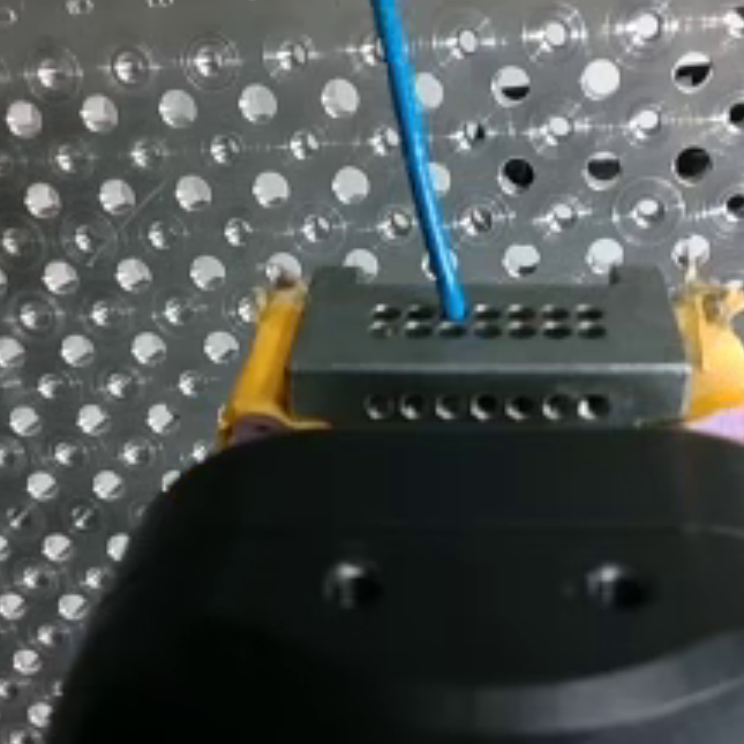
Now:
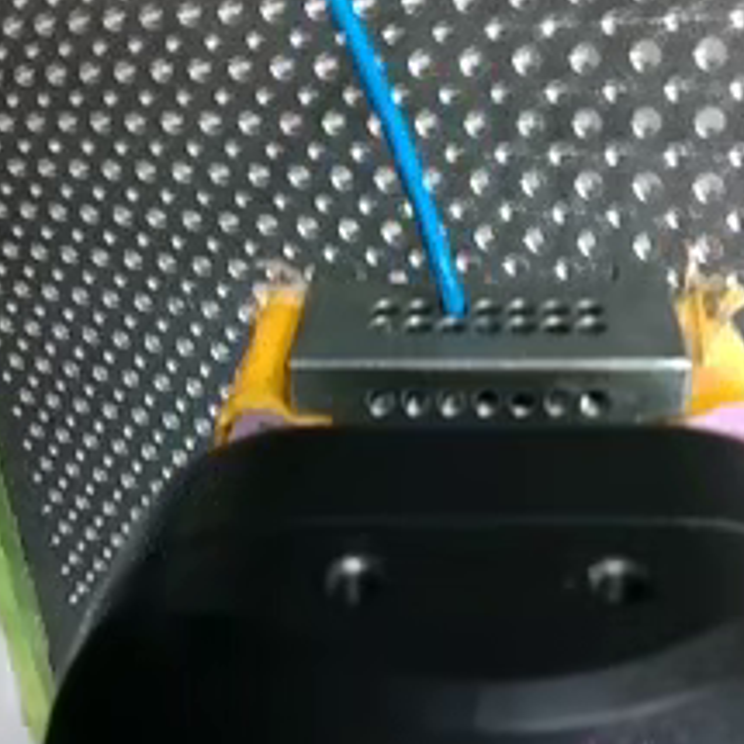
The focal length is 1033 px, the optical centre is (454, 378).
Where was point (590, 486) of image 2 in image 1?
on the gripper
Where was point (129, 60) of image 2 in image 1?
out of view
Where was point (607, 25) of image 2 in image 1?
out of view
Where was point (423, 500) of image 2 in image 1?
on the gripper
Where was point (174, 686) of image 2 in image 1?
on the gripper
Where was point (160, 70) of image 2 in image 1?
out of view
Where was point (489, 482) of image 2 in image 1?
on the gripper
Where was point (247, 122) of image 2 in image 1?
out of view
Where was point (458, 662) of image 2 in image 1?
on the gripper
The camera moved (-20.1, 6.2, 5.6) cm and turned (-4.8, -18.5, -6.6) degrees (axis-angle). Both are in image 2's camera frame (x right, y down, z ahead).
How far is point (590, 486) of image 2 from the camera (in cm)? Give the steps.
In image 1: it moves with the camera, so can't triangulate
Depth by eye ≈ 8.3 cm
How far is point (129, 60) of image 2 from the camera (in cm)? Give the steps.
In image 1: out of view, so can't triangulate
Depth by eye ≈ 42.0 cm
